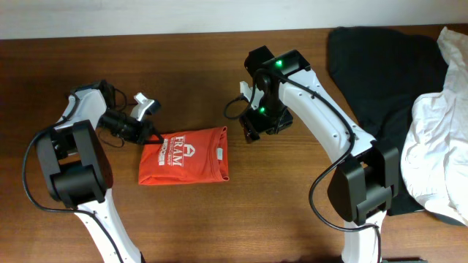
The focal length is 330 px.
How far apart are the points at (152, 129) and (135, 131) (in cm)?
5.7
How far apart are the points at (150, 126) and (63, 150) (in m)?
0.294
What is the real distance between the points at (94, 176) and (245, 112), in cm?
33.9
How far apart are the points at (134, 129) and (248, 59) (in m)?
0.357
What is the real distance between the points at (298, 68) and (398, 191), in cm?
25.7
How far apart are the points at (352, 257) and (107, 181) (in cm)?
48.3
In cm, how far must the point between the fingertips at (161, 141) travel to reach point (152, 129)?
5.7
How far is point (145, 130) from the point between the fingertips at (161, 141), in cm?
7.8
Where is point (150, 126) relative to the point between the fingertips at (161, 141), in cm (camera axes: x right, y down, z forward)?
-1.0, -4.2, -8.4
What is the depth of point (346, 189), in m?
0.485
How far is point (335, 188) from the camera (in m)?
0.524
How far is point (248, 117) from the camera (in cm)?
73.6
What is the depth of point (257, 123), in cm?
73.4
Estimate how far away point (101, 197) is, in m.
0.574
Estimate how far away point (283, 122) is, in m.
0.748
